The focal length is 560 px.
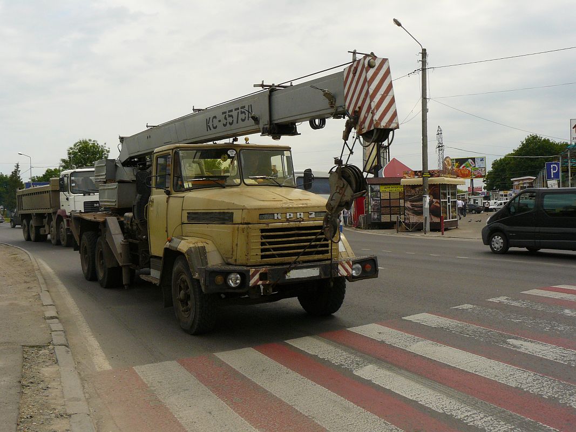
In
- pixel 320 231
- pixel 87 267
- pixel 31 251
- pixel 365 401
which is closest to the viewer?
pixel 365 401

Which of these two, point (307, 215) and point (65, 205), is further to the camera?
point (65, 205)

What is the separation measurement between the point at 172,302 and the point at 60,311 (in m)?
2.61

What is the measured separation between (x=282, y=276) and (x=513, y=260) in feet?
33.3

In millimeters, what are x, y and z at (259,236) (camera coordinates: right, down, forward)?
(-344, 244, 6730)

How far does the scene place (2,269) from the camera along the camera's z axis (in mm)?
14883

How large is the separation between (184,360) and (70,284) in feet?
23.2

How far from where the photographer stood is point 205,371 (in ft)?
19.0

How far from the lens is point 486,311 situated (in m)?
8.30

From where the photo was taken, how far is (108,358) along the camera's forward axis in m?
6.47

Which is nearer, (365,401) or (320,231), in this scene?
(365,401)

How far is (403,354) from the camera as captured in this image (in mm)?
6156

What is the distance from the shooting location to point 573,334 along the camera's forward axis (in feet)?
22.7

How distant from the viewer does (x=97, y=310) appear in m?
9.34

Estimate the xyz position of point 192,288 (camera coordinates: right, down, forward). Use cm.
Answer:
(-119, 90, 700)

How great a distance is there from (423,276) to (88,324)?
697 centimetres

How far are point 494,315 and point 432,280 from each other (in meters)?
3.38

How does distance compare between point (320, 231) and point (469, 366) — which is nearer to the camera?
point (469, 366)

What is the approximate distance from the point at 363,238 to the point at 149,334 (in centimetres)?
1958

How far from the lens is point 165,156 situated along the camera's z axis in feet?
27.3

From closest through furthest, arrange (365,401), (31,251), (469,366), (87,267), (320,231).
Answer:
(365,401), (469,366), (320,231), (87,267), (31,251)

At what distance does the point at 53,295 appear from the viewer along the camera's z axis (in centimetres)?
1076

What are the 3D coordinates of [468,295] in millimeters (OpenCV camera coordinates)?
(3124, 1370, 9688)
